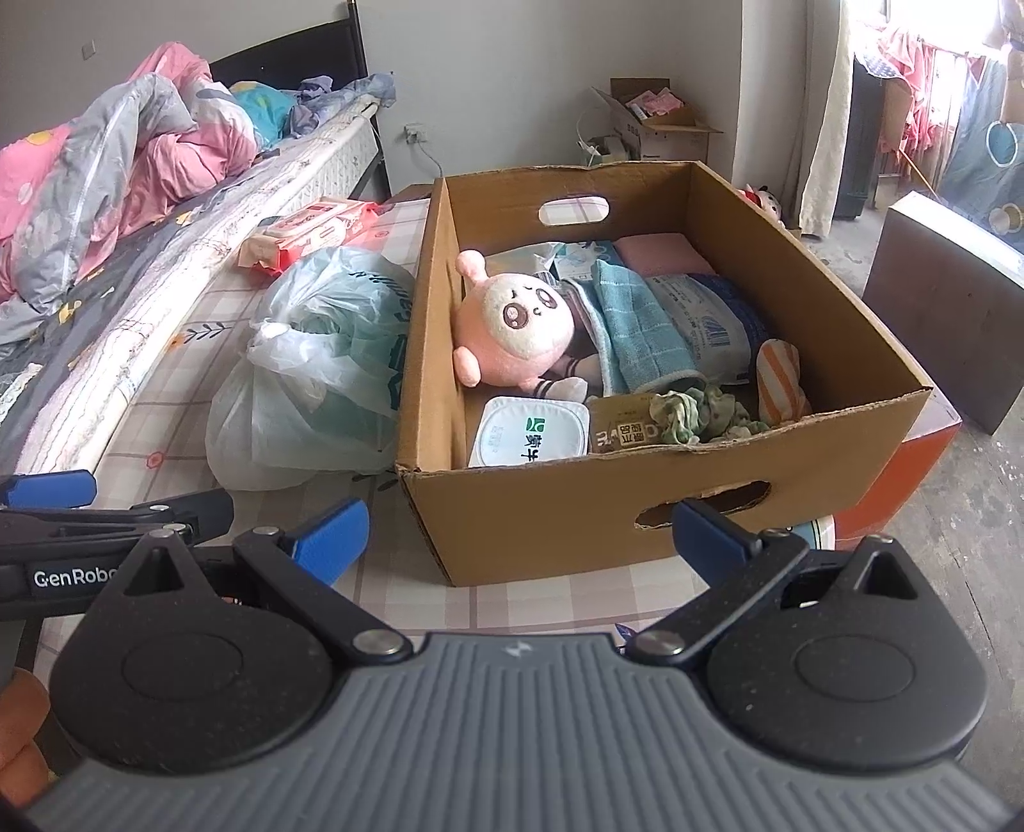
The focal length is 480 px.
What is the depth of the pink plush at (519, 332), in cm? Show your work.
Actual size: about 8.8 cm
Endpoints: (514, 386), (526, 275)
Size in pixels = sqrt((526 - 514)^2 + (386 - 275)^2) = 112 px
Depth = focal length * actual size / size in pixels = 480 * 8.8 / 112 = 37.7 cm
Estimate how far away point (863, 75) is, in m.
1.137
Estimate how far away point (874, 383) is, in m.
0.246
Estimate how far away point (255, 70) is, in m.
1.462
